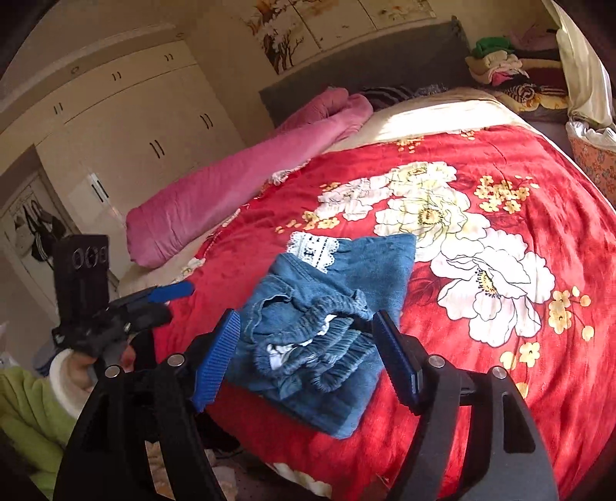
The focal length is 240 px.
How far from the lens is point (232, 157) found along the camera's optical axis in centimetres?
84.8

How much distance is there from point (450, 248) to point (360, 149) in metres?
0.55

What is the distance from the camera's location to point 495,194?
26.9cm

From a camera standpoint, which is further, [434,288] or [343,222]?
[343,222]

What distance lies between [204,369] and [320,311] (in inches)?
5.33

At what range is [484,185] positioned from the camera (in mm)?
297

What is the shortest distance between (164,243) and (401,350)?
2.885 feet

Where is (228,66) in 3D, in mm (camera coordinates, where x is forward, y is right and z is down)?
(2153, -966, -2349)

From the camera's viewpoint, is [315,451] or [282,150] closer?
[315,451]

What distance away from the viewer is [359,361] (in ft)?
0.60

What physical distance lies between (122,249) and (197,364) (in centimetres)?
257.2

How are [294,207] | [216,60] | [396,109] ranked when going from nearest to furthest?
1. [294,207]
2. [396,109]
3. [216,60]

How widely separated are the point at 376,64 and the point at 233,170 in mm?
1696

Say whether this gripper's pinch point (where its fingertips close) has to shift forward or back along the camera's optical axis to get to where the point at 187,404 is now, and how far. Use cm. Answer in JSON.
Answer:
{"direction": "back", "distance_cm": 7.5}

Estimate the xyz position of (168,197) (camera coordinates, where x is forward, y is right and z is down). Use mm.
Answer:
(760, -516, -213)

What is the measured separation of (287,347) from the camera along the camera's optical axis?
188 mm

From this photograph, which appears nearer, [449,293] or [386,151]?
[449,293]

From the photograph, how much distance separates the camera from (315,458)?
0.523 ft

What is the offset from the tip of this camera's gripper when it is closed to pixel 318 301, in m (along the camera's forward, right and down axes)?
(0.071, 0.010, 0.005)

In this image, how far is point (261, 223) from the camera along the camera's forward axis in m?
0.55

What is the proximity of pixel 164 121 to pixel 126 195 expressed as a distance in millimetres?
975

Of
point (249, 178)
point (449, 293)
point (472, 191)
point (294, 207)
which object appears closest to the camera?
point (449, 293)

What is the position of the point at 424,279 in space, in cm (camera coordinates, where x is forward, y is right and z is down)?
(23.4, 12.8, 2.8)

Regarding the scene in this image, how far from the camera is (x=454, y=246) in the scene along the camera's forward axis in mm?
244

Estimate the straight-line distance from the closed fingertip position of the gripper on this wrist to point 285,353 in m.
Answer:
0.08

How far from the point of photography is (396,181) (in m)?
0.42

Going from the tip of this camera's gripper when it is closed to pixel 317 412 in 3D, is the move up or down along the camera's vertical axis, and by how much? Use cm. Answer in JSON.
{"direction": "down", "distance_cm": 10.1}
